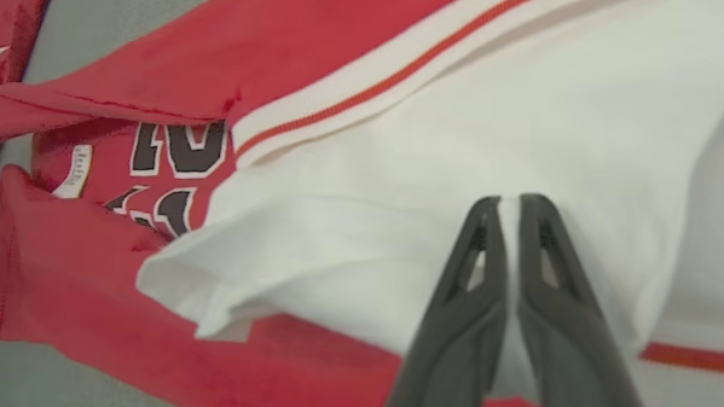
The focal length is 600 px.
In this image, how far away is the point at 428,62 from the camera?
0.142 meters

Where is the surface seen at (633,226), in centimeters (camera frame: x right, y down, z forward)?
(4.6, 0.4, 9.5)

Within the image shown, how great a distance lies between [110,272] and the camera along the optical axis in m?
0.271

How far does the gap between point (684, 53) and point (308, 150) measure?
4.08 inches

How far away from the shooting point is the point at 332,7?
0.600 feet

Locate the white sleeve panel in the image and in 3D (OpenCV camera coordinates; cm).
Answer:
(563,131), at (3.9, -1.4, 11.1)

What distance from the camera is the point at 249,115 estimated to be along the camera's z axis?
0.198m

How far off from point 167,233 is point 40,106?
0.489 feet

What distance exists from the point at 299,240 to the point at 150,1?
27.1 cm

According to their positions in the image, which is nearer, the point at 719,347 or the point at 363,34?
the point at 719,347

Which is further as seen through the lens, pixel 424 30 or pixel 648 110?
pixel 424 30

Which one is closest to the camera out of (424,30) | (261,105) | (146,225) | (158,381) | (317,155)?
(424,30)

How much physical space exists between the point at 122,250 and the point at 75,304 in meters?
0.047

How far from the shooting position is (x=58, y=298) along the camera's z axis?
31.2 cm

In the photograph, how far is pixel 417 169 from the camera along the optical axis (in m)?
0.136

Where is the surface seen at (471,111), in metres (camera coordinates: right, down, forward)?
(0.024, -0.020, 0.131)

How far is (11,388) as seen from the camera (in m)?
0.403

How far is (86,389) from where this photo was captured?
0.321 metres
